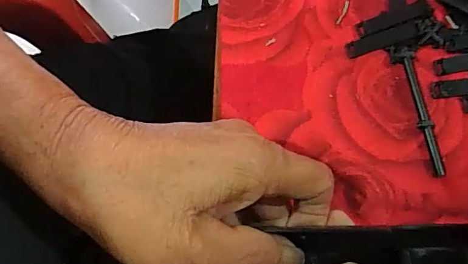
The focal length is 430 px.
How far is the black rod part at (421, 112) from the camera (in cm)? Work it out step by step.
Edges: (397, 48), (444, 175)
Real size ≈ 8.0 cm
Apparent size = √((444 - 397)² + (175 - 48)²) = 135 px
Depth = focal length · real size / apparent size = 430 · 8.0 / 135 = 25.5 cm
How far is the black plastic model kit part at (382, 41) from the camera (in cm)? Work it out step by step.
Edges: (346, 52), (417, 28)
Real size ≈ 4.7 cm
Apparent size = √((417 - 346)² + (52 - 28)²) = 75 px
Depth = focal length · real size / apparent size = 430 · 4.7 / 75 = 26.9 cm
